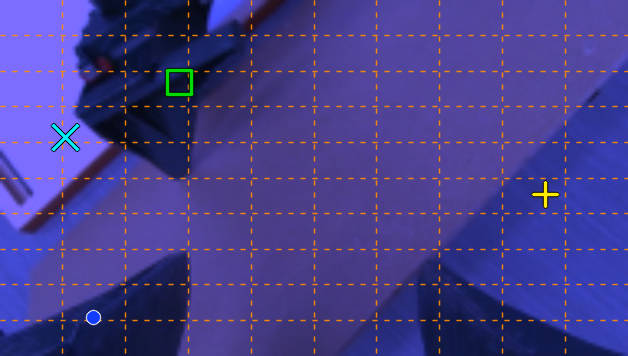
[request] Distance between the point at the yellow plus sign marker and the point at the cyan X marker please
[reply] Somewhere around 15.4 inches.
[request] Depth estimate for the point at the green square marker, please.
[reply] It's about 10.8 inches away.
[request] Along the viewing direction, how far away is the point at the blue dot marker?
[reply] Its depth is about 3.6 inches.
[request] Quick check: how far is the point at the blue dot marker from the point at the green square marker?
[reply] 7.9 inches
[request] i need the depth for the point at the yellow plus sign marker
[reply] The point at the yellow plus sign marker sits about 14.1 inches away.
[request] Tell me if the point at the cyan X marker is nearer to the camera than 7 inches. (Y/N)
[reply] N
